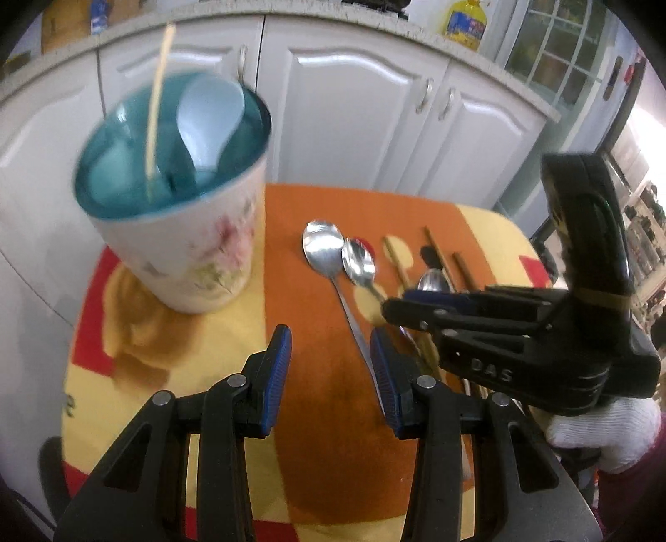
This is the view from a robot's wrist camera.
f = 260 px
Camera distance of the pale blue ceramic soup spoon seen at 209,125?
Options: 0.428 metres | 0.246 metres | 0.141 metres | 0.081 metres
0.141 metres
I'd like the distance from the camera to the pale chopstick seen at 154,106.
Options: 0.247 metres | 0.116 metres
0.116 metres
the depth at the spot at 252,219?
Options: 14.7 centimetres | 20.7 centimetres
14.7 centimetres
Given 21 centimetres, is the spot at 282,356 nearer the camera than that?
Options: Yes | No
Yes
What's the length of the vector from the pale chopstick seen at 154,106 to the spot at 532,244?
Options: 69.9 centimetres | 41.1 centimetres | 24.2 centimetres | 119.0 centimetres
119.0 centimetres
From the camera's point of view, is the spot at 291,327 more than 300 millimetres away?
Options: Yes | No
No
